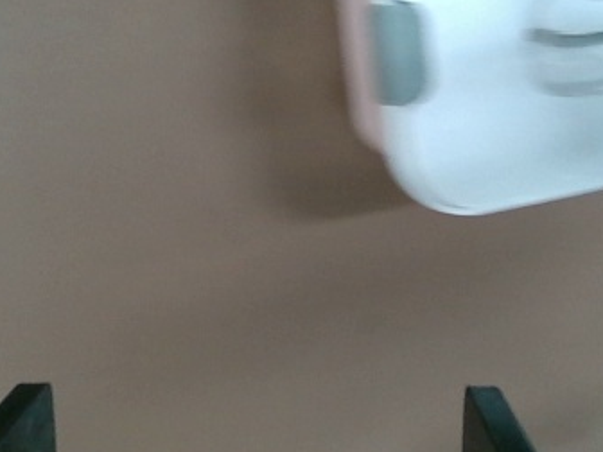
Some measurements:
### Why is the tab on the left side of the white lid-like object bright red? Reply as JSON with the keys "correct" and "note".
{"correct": false, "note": "The tab is not bright red; it is a muted grey-green."}

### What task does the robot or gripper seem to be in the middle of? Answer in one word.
Reaching

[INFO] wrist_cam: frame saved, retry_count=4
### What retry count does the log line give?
4 retries

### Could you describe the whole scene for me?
A blurry view looks down on a plain brown surface, with two dark gripper tips poking in at the bottom corners. At the upper right is part of a white, round-cornered object that looks like a container lid, with a grey-green tab on its left and a pinkish side. It casts a soft shadow on the surface.

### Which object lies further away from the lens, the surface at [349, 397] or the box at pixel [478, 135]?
surface at [349, 397]

